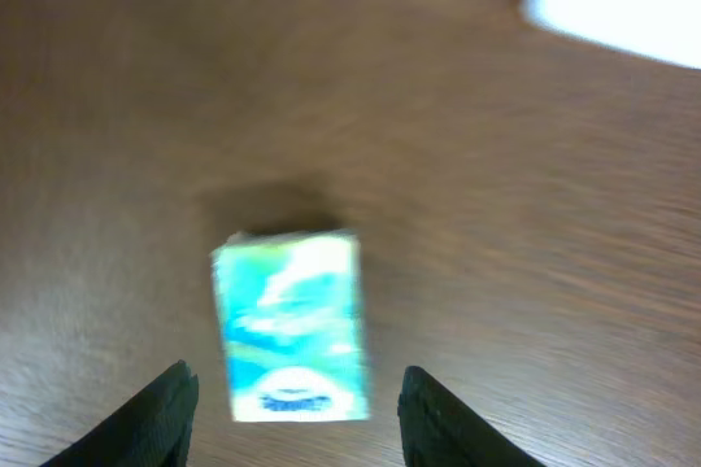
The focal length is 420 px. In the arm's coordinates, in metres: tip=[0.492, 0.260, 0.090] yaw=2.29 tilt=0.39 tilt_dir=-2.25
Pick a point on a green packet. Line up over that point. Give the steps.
Green packet: at (317, 302)
Where the gripper would land: (304, 333)
Gap right in the image ≈ 0.004 m
Gap up in the image ≈ 0.011 m
Image right, in the arm's axes = (cos(yaw), sin(yaw)) = (cos(2.29), sin(2.29)) = (-0.659, 0.752)
Image up, in the arm's axes = (-sin(yaw), cos(yaw)) = (-0.752, -0.659)
Move = gap right * image right + gap up * image up = 0.004 * (-0.659, 0.752) + 0.011 * (-0.752, -0.659) = (-0.011, -0.004) m
New position = tip + move = (0.492, 0.260) + (-0.011, -0.004) = (0.481, 0.256) m
Length of the move = sqrt((-0.011)^2 + (-0.004)^2) = 0.012 m
Already lined up (within 0.02 m)? 0.012 < 0.02, so yes
